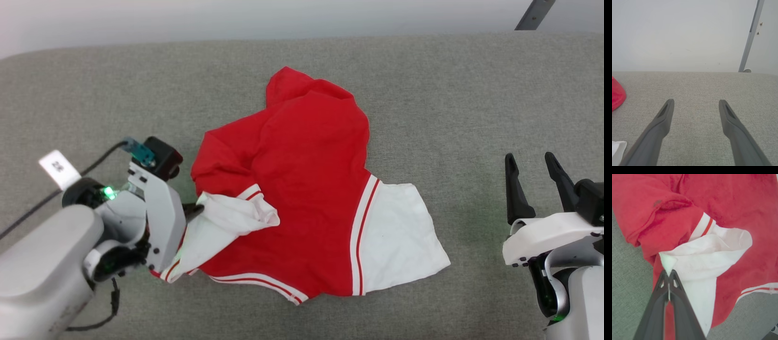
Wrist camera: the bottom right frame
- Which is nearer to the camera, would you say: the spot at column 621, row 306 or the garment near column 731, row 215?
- That would be the spot at column 621, row 306.
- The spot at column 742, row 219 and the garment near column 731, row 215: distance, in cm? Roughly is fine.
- It comes to 2 centimetres.
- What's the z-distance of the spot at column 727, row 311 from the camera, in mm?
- Around 156 millimetres.
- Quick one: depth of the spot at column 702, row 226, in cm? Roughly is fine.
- 13 centimetres from the camera.
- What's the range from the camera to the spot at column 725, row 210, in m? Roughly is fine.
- Roughly 0.16 metres from the viewpoint.
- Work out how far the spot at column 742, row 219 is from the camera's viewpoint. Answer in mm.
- 172 millimetres.
